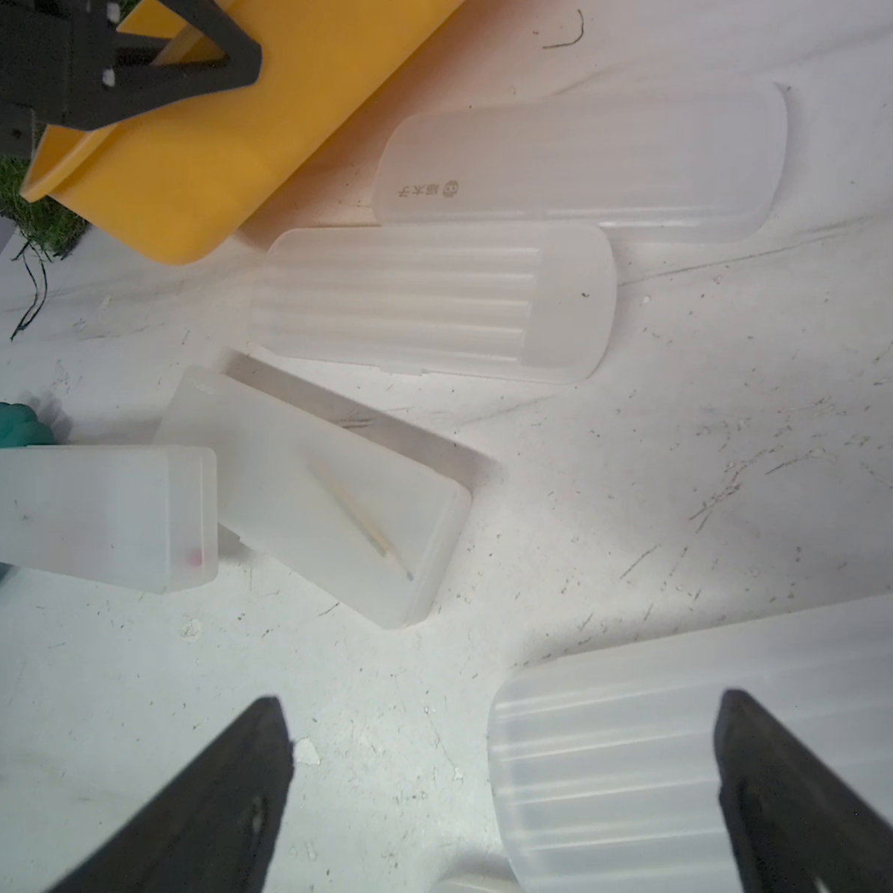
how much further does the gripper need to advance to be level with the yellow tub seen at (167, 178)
21.2 centimeters.
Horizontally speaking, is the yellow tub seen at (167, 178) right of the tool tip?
No.
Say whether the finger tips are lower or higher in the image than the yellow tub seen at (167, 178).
Lower.
